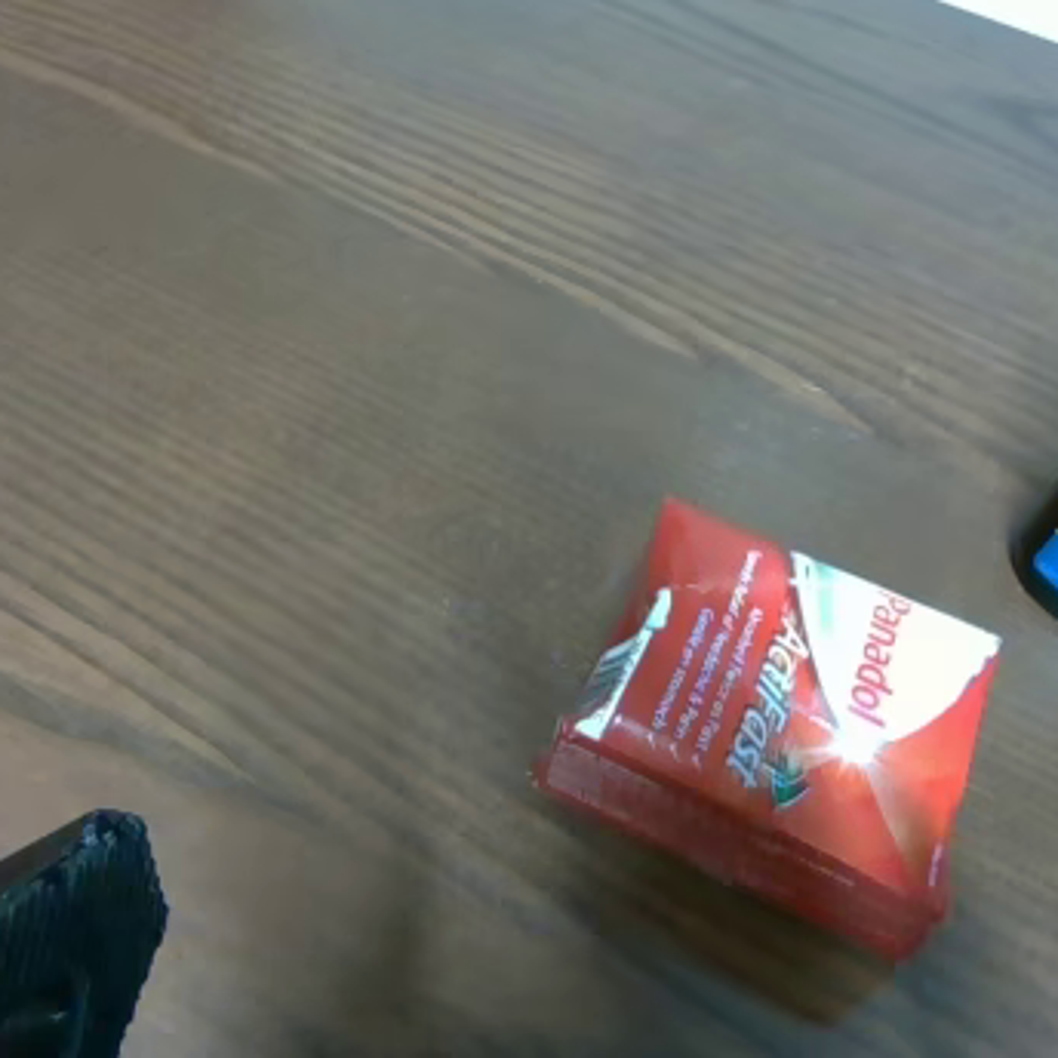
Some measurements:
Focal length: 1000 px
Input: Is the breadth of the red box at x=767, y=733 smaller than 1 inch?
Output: No
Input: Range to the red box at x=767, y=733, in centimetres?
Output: 20.3 centimetres
